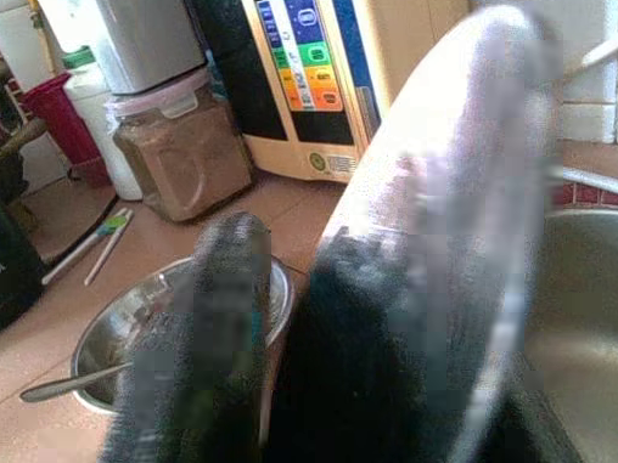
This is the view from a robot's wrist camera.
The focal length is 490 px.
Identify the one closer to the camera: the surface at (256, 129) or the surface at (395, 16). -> The surface at (395, 16).
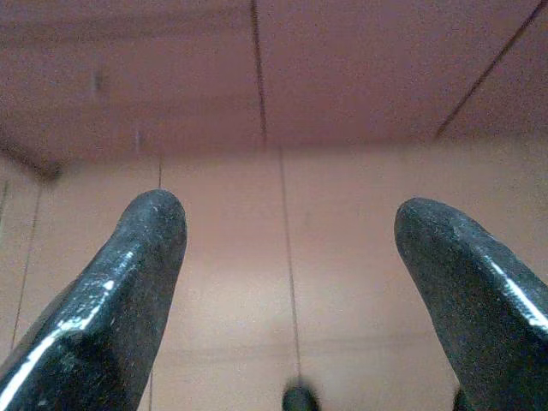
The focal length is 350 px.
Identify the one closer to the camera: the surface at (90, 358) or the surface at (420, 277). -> The surface at (90, 358).
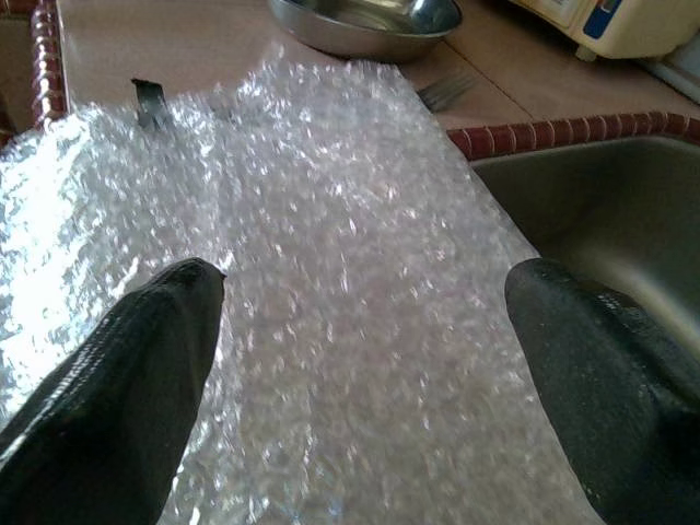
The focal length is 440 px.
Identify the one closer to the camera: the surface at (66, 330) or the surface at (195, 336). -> The surface at (195, 336).
